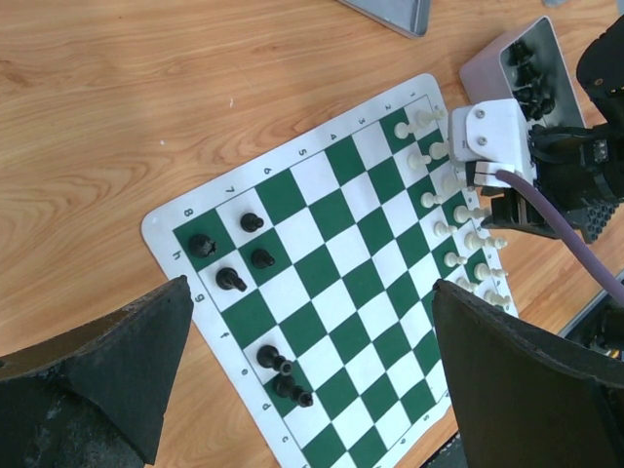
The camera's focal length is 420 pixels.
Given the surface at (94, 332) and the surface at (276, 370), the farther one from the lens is the surface at (276, 370).
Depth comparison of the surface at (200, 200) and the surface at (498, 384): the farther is the surface at (200, 200).
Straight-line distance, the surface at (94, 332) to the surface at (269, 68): 30.3 centimeters.
